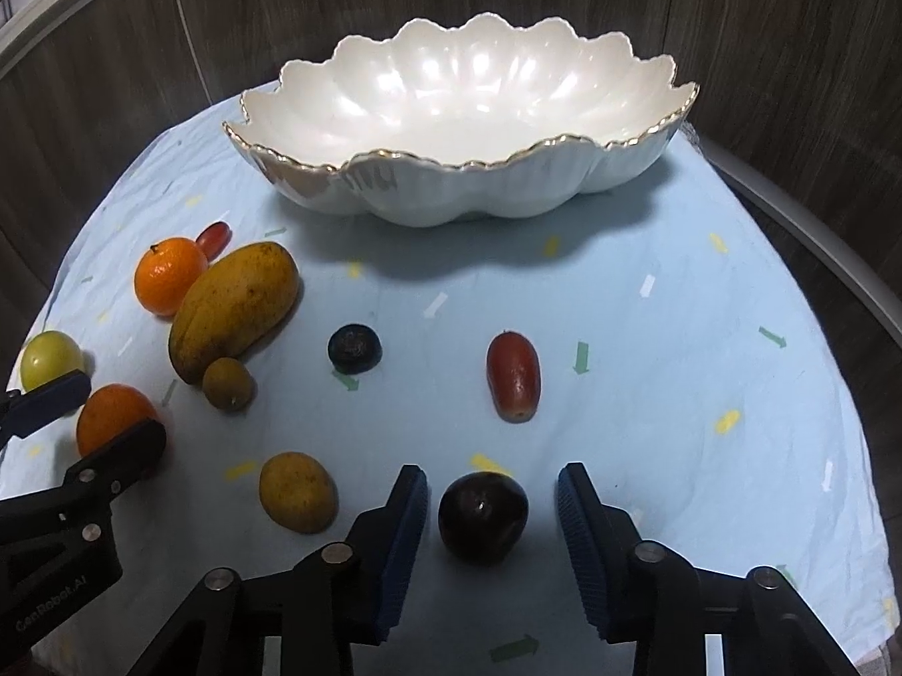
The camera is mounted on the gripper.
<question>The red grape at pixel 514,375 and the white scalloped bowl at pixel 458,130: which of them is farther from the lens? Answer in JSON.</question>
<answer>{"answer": "white scalloped bowl"}</answer>
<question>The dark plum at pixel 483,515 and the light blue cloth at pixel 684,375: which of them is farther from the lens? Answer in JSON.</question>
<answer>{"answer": "light blue cloth"}</answer>
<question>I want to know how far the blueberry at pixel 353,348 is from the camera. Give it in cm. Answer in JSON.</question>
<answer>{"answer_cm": 15.2}</answer>
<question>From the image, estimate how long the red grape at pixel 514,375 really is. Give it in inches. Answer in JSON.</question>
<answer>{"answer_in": 1.3}</answer>
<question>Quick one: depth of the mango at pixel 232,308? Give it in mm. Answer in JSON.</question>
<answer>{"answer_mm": 144}</answer>
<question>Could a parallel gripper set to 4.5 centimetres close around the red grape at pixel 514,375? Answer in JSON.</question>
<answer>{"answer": true}</answer>
